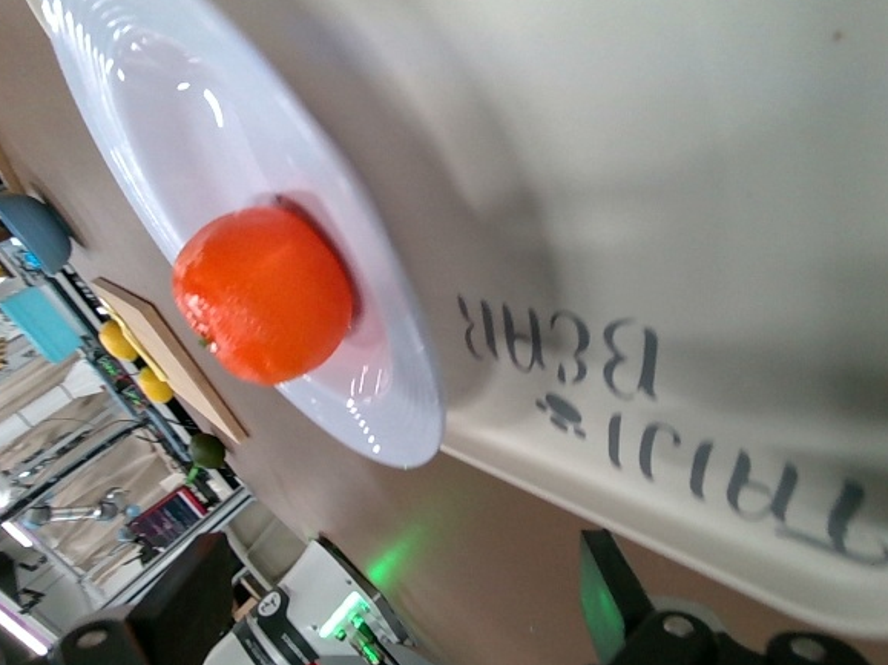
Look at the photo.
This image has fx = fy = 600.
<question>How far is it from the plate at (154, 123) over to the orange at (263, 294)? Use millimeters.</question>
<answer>Approximately 100 mm.</answer>
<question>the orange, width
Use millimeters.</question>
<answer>Approximately 64 mm.</answer>
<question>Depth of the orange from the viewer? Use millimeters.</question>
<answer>Approximately 227 mm.</answer>
